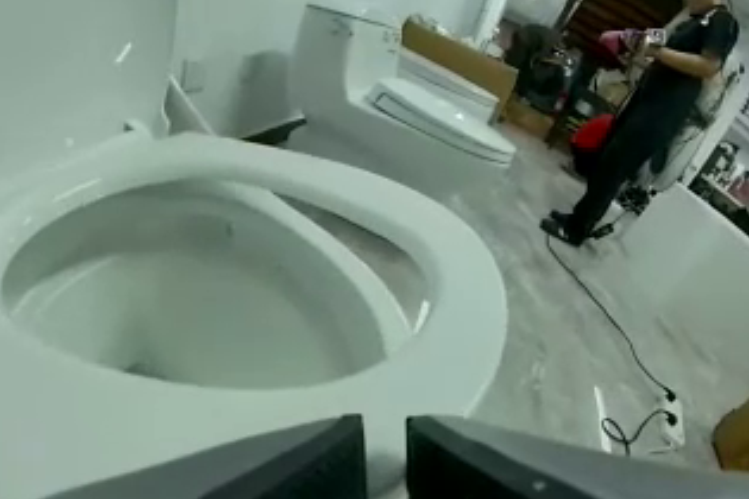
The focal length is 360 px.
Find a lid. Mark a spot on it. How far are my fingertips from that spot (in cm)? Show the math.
Where the fingertips would meet: pixel (406, 410), depth ≈ 11.0 cm
Lid: pixel (405, 100), depth ≈ 92.0 cm
Ahead = object depth - fingertip depth = 92.0 - 11.0 = 81.0 cm
Right of the fingertips ≈ 5.5 cm
Down from the fingertips ≈ -44.3 cm
Straight-line distance = sqrt(ahead^2 + right^2 + down^2) = sqrt(81.0^2 + 5.5^2 + (-44.3)^2) = 92.5 cm
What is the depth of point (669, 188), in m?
1.933
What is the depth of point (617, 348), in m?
1.228
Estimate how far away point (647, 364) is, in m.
1.208
